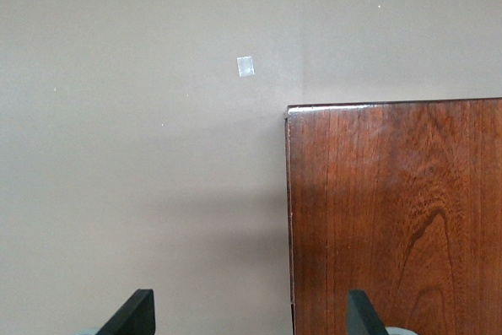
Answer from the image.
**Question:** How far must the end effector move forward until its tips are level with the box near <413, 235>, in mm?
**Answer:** I'd say 188mm.

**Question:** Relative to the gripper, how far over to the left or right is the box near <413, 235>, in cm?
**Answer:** Something like 16.3cm to the right.

